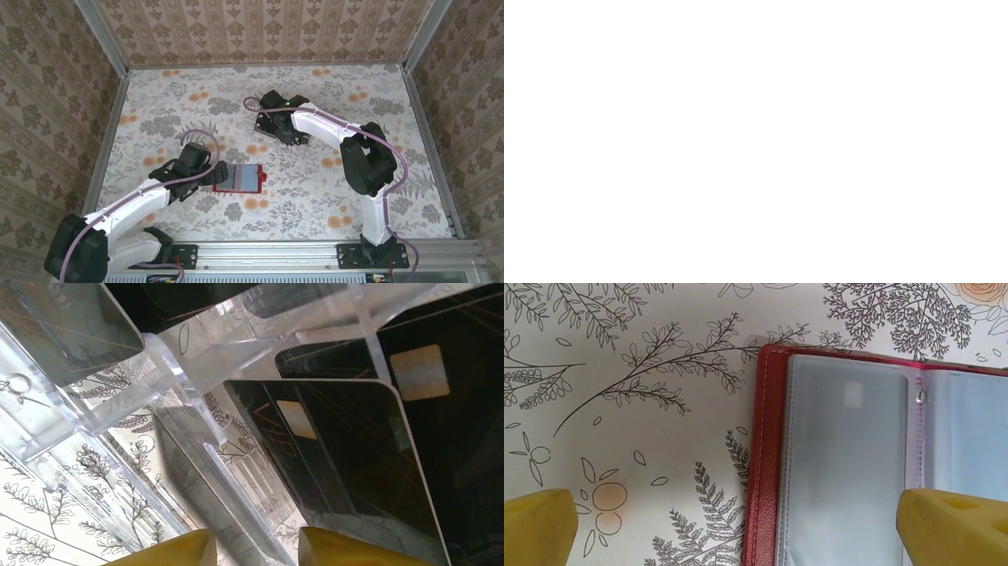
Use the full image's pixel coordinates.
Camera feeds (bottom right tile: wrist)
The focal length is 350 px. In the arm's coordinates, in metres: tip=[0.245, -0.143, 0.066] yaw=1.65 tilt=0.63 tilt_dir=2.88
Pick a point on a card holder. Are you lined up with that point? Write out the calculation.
Card holder: at (840, 464)
Spot straight below the gripper: (718, 474)
Error right in the image ≈ 0.051 m
Error up in the image ≈ 0.003 m
Image right, in the arm's axes = (cos(yaw), sin(yaw)) = (cos(1.65), sin(1.65)) = (-0.079, 0.997)
Image up, in the arm's axes = (-sin(yaw), cos(yaw)) = (-0.997, -0.079)
Move = error right × image right + error up × image up = 0.051 × (-0.079, 0.997) + 0.003 × (-0.997, -0.079) = (-0.007, 0.051) m
New position = tip + move = (0.245, -0.143) + (-0.007, 0.051) = (0.238, -0.092) m
Length of the move = √((-0.007)² + 0.051²) = 0.051 m
Lined up (within 0.02 m)? 0.051 ≥ 0.02, so no
